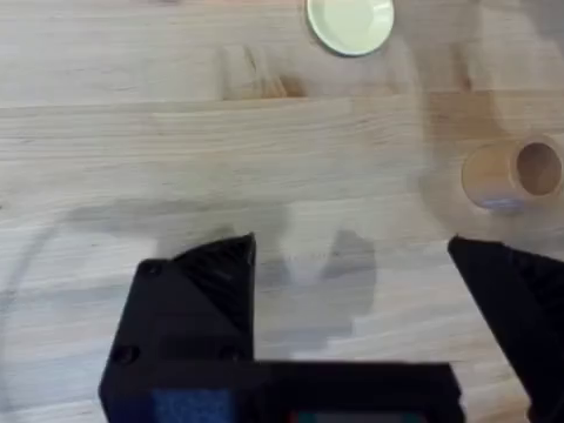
What distance is the cup seen at 514,175 from the camera at?
A: 1406mm
B: 357mm
C: 708mm
D: 2789mm
B
What distance is point 404,78 from the camera at?
A: 400mm
B: 213mm
A
What distance is point 561,207 from the camera at?
A: 435mm
B: 299mm
A
What distance is point 85,338 from the camera at?
A: 638mm
B: 82mm
C: 162mm
D: 322mm
D
What distance is point 303,96 from the camera at?
A: 375mm
B: 713mm
A
